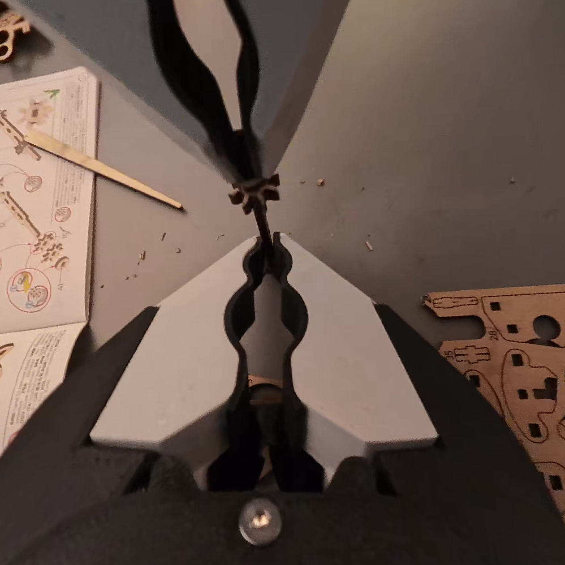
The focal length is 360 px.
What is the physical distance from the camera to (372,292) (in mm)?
154

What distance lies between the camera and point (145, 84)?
0.062 m

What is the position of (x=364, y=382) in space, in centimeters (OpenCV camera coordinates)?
(1.7, 2.0, 7.6)

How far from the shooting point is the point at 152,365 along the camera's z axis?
3.11 inches

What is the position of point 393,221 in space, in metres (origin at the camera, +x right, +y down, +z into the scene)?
(0.049, -0.028, 0.162)

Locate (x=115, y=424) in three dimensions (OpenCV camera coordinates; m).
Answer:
(-0.031, 0.026, 0.067)

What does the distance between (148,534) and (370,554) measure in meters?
0.030

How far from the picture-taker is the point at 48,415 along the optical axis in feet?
0.225

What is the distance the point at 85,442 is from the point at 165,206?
0.131 metres

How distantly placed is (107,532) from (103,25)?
74 mm

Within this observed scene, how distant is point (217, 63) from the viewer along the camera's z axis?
0.198 metres

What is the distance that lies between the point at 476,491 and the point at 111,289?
0.512 feet

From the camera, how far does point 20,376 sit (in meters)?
0.144

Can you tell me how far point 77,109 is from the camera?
19.6 centimetres

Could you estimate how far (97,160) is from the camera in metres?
0.187

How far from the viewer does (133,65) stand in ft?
0.192
